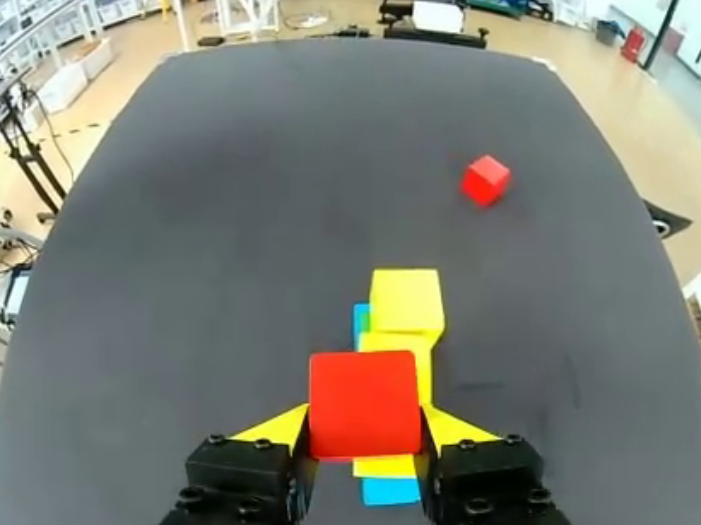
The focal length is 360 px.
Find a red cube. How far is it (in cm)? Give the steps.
Pixel: (365, 402)
Endpoints: (308, 407), (419, 407)
Span in pixels = 419 - 308 = 111 px
True span: about 3.3 cm
Distance = focal length * true span / span in pixels = 360 * 3.3 / 111 = 10.7 cm
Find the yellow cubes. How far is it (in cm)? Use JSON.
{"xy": [406, 303], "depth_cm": 15.6}
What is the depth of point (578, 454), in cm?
20.0
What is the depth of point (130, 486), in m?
0.170
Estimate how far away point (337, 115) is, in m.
0.363
